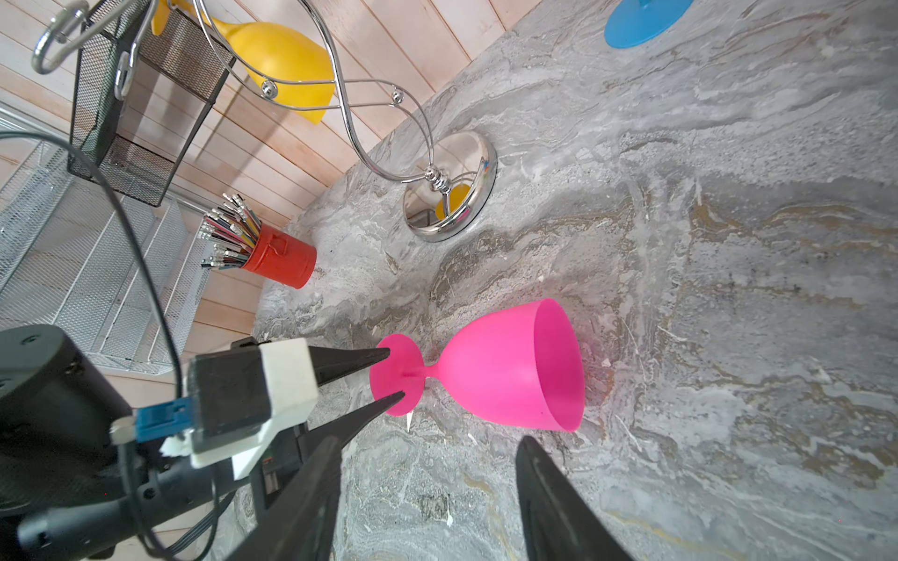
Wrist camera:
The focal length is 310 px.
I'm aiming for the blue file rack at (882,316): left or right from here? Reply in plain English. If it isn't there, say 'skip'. skip
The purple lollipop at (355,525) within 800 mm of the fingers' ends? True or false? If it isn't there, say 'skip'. skip
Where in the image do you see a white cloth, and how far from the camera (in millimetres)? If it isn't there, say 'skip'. skip
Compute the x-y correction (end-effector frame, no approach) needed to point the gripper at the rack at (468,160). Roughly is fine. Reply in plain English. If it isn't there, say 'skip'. 55 mm to the right and 33 mm up in the gripper frame.
